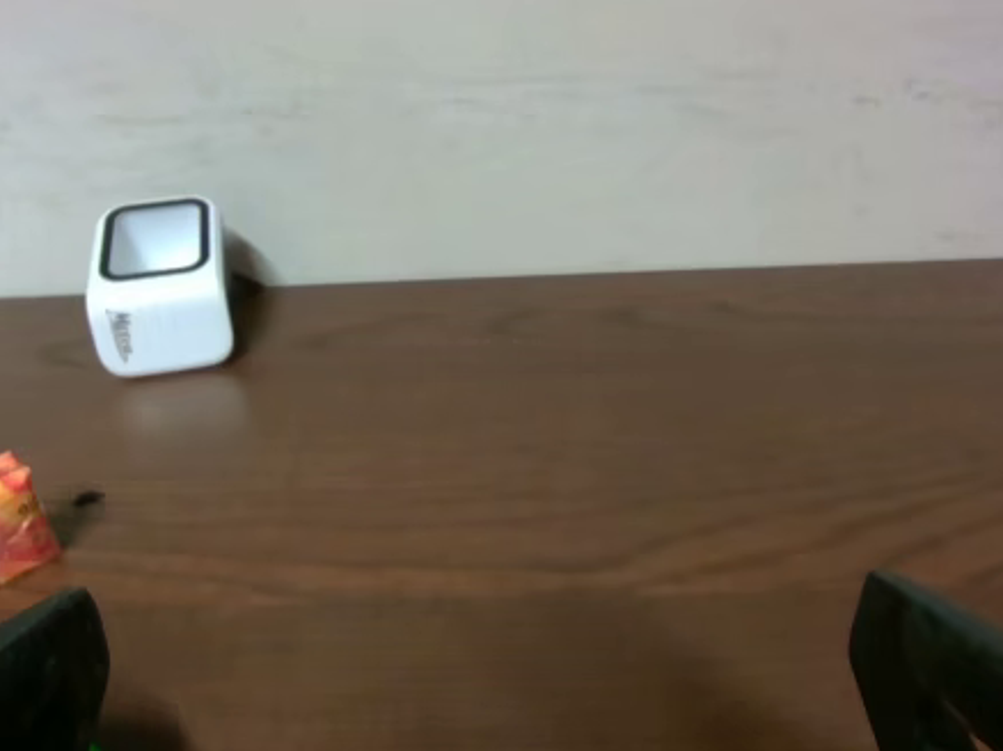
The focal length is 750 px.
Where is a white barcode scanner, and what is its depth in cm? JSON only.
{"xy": [159, 264], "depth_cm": 49.9}
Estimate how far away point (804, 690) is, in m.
0.27
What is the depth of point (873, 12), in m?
0.49
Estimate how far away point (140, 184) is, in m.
0.57
